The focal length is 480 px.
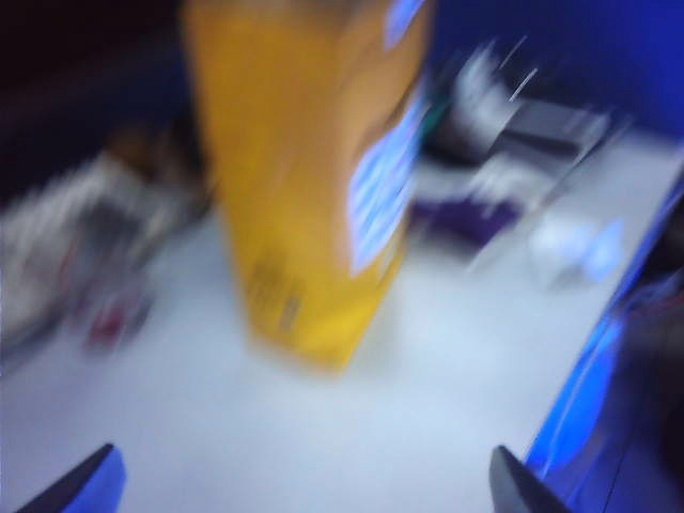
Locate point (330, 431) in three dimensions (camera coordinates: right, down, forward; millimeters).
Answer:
(-16, 135, 378)

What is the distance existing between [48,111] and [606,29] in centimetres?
62.0

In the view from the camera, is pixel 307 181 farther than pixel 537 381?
No

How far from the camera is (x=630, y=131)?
2.125 feet

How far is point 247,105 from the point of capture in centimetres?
27.0

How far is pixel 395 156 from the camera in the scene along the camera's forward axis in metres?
0.331

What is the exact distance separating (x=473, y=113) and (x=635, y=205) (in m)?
0.213

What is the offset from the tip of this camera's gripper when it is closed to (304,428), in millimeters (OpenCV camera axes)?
(-28, 96, 286)

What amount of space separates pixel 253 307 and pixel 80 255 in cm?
21.2

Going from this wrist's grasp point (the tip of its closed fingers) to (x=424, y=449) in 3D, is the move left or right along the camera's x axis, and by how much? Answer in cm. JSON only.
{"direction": "right", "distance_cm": 6.4}

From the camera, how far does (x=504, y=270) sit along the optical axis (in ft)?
1.625

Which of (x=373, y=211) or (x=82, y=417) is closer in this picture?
(x=373, y=211)

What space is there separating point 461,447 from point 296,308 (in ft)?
0.524

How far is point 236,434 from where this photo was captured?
381mm

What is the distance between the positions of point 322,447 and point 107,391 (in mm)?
198

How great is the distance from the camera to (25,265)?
48.0cm

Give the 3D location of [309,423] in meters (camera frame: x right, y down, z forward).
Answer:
(-0.033, 0.131, 0.384)

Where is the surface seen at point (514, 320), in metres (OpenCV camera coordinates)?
(0.150, 0.057, 0.447)

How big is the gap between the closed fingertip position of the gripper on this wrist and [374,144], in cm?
22.8

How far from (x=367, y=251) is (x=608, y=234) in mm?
316

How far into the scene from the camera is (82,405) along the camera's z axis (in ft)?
1.353

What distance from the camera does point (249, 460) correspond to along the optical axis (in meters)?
0.365

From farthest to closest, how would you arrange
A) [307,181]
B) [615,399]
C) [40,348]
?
1. [615,399]
2. [40,348]
3. [307,181]

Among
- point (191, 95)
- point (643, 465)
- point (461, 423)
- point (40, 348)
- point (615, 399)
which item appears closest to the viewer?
point (461, 423)

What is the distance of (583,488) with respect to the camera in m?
1.150

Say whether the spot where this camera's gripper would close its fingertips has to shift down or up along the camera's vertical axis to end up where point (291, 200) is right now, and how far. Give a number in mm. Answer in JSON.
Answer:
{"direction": "up", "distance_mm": 74}

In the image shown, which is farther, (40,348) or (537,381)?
(40,348)
